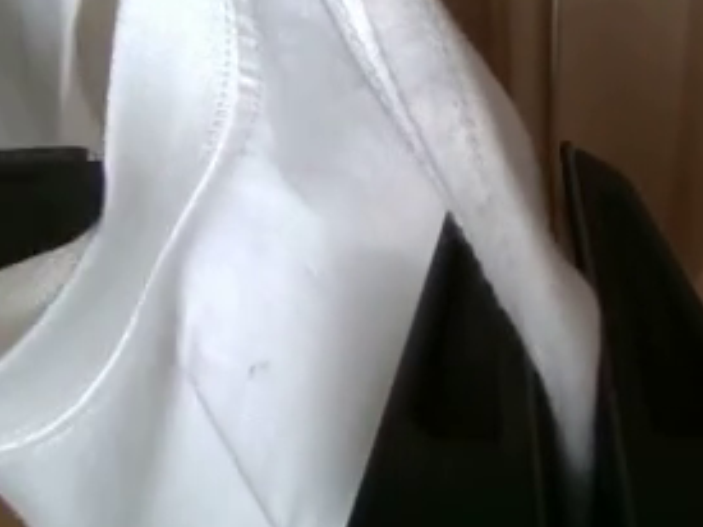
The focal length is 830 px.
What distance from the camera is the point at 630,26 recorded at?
2.184 feet

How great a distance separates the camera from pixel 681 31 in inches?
25.33

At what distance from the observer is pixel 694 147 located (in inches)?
28.59

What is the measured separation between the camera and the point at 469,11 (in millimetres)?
757
